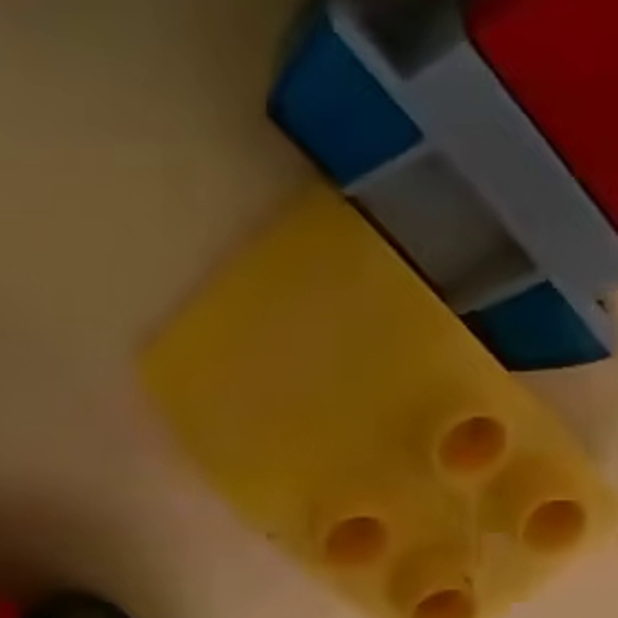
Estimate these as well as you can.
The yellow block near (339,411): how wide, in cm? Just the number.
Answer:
3.1
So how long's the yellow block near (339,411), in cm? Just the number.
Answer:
5.2
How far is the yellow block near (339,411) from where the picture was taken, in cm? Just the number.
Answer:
9.3
